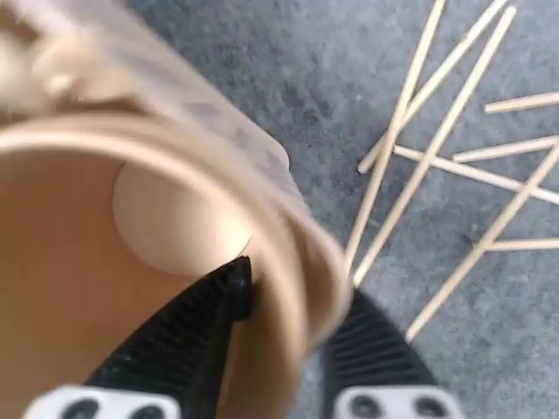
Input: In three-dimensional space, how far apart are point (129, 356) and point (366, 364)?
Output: 5.2 cm
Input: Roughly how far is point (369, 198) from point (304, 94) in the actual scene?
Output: 7.3 cm
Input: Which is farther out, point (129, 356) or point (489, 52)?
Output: Point (489, 52)
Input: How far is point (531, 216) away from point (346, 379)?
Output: 21.9 cm
